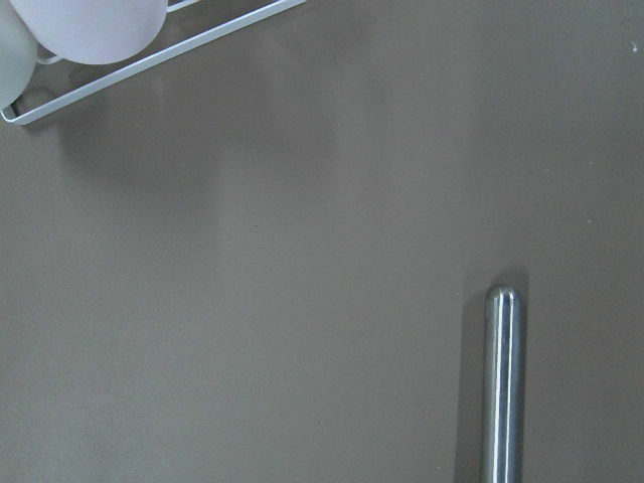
the point at <261, 228> camera distance: 34 centimeters
est. distance the point at <261, 228> to the point at <105, 175>: 12 centimeters
3D dist the point at <605, 418> to the point at <344, 60>: 33 centimeters
the point at <312, 106> z-depth: 33 centimeters
depth at the point at <105, 175>: 34 centimeters
